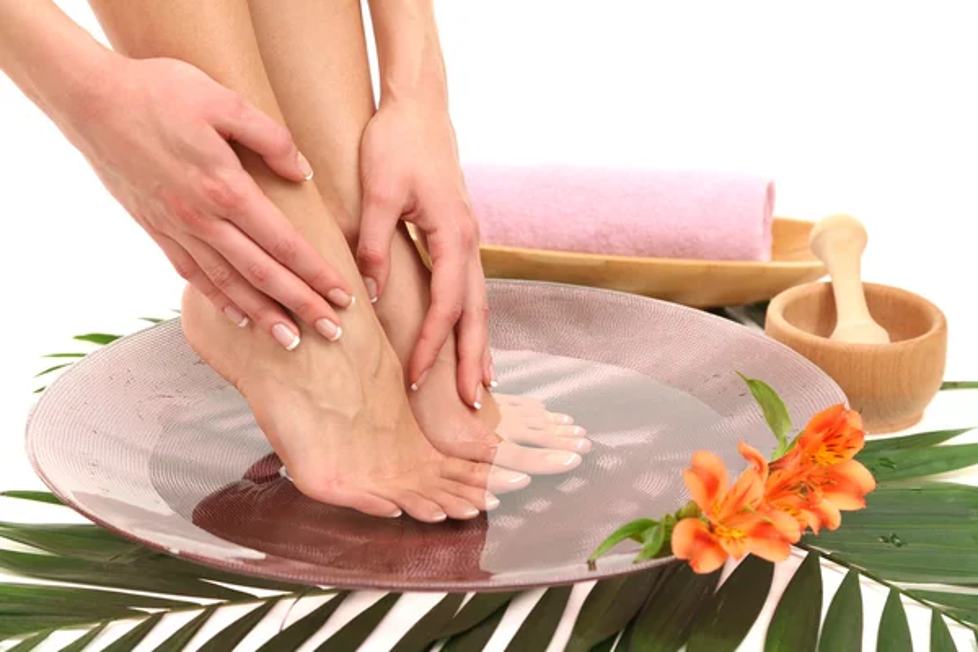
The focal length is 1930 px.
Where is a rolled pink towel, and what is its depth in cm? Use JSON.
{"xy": [625, 211], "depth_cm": 169.0}
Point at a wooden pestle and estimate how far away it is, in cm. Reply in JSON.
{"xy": [846, 277], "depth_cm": 152.3}
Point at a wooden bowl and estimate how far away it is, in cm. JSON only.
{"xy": [670, 271], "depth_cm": 162.5}
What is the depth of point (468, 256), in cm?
140.7
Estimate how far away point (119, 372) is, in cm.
141.9
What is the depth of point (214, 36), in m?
1.289
